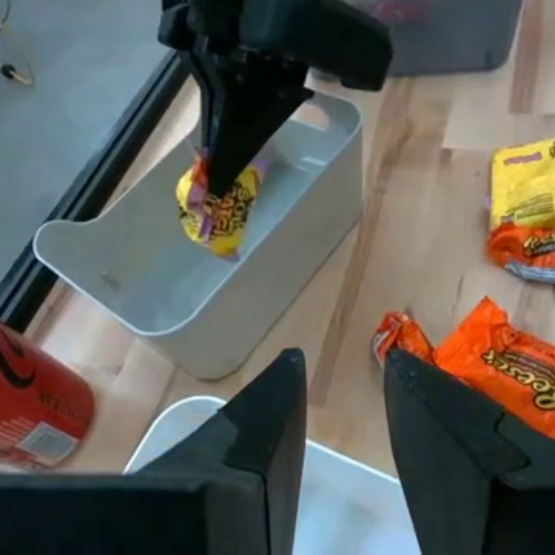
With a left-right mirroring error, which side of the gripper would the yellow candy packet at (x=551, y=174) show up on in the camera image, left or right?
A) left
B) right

A

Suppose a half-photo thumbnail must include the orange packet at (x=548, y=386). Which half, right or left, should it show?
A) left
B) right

B

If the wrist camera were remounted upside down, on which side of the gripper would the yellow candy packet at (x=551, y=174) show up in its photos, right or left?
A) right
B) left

B

